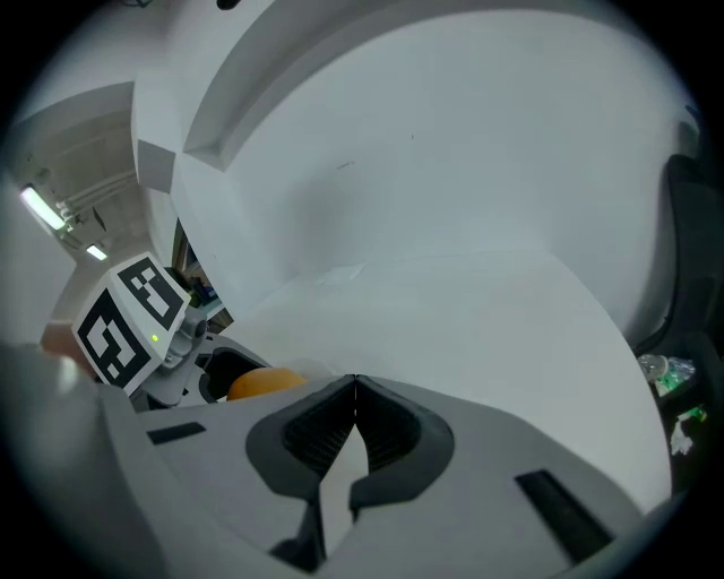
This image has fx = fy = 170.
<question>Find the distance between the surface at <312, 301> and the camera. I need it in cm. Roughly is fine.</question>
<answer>42</answer>
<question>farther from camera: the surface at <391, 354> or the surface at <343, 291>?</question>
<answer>surface at <343, 291></answer>
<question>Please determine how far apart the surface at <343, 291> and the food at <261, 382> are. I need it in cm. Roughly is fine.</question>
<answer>29</answer>
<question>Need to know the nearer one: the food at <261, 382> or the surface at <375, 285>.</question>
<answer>food at <261, 382></answer>
